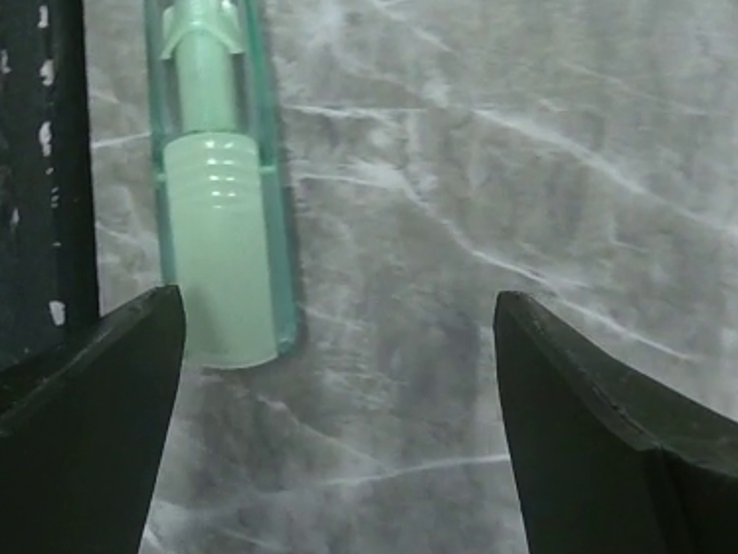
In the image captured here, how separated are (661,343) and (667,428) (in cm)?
10.0

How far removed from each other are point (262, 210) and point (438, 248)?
40 millimetres

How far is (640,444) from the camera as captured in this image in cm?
7.9

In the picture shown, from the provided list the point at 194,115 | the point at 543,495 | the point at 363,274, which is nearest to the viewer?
the point at 543,495

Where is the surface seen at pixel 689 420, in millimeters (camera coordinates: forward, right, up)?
(87, 35, -16)

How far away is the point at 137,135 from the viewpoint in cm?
16.2

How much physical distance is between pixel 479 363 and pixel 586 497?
8.7cm

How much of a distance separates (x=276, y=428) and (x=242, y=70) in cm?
8.2

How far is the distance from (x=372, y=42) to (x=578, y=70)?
4.3 cm

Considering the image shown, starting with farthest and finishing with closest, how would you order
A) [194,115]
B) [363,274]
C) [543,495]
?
[363,274] → [194,115] → [543,495]

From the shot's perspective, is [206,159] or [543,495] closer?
[543,495]

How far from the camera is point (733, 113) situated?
162mm

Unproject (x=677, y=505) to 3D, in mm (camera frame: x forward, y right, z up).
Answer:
(65, 25, -18)

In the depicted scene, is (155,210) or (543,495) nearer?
(543,495)

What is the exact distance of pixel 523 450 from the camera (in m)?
0.127

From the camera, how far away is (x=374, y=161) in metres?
0.164

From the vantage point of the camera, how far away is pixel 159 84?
150 millimetres

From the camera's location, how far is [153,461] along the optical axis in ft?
0.447

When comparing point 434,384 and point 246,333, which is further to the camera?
point 434,384

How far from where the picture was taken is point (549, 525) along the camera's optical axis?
111 mm

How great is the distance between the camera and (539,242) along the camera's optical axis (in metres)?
0.170

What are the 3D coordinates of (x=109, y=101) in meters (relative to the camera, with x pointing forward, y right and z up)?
(0.160, -0.054, 0.037)

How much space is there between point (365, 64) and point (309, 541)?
4.44 inches
